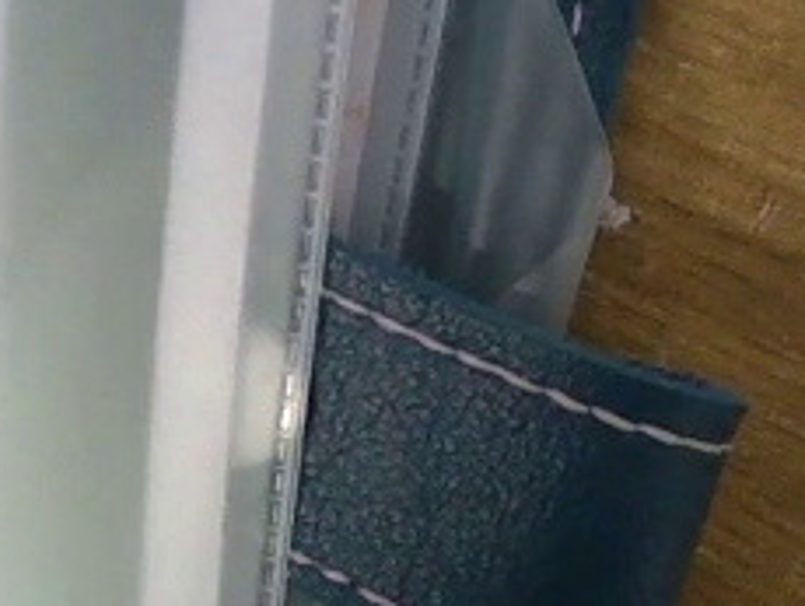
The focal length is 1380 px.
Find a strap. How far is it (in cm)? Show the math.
Position in the image: (505, 495)
Edges: (309, 428), (685, 571)
Size in the image = sqrt((685 - 309)^2 + (571 - 428)^2) = 402 px
Physical size ≈ 2.4 cm
Depth = focal length * physical size / size in the image = 1380 * 2.4 / 402 = 8.2 cm
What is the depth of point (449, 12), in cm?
8.4
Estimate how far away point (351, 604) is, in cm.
8.5
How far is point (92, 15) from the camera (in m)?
0.079
